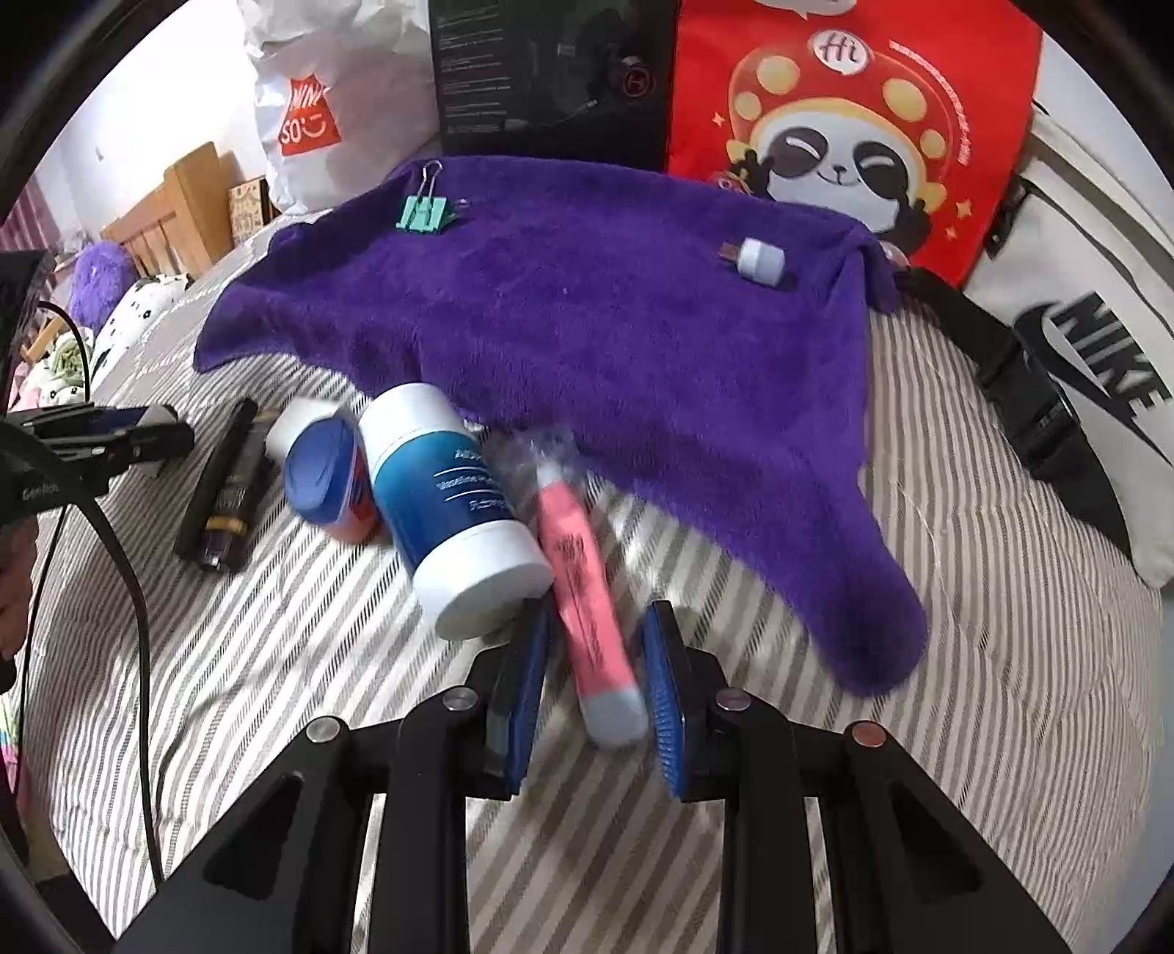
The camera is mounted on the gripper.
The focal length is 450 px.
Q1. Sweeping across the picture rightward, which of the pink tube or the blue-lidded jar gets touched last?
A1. The pink tube.

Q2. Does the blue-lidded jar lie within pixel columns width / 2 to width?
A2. No.

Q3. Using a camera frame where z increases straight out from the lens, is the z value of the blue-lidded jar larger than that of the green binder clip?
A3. No.

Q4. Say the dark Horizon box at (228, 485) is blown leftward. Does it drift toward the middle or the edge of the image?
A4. The edge.

